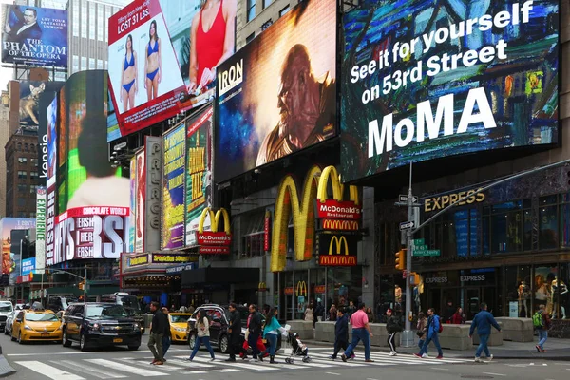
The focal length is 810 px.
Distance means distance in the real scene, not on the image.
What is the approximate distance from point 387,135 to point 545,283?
11.0 m

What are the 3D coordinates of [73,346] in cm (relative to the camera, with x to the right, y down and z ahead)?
(-880, 651, 3369)

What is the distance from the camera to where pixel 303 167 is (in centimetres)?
5378

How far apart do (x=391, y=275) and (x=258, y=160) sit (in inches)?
585

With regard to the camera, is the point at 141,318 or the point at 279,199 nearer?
the point at 141,318

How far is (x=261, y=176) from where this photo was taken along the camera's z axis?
196 ft

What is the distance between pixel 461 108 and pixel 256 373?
19.5 m

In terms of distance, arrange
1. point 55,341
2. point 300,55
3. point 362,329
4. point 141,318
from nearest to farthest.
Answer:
point 362,329
point 55,341
point 141,318
point 300,55

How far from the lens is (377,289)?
45969 millimetres

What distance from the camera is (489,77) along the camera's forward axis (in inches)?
1403

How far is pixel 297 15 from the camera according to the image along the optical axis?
5228 centimetres

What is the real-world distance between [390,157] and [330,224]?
6.79m

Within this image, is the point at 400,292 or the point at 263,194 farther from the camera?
the point at 263,194

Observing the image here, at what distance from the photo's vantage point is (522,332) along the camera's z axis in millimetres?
32875

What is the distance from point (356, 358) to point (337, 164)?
2392cm

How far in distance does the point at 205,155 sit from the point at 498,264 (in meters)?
34.0

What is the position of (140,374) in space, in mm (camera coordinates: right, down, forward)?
(-3777, 4818, 21094)

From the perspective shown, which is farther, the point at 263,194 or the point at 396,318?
the point at 263,194

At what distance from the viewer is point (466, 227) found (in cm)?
3953

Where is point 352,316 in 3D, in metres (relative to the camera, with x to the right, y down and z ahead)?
(2.11, 3.94, 25.16)

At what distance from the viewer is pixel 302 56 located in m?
50.9

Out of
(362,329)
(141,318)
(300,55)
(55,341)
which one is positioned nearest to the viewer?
(362,329)

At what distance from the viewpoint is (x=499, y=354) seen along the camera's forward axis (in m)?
27.7
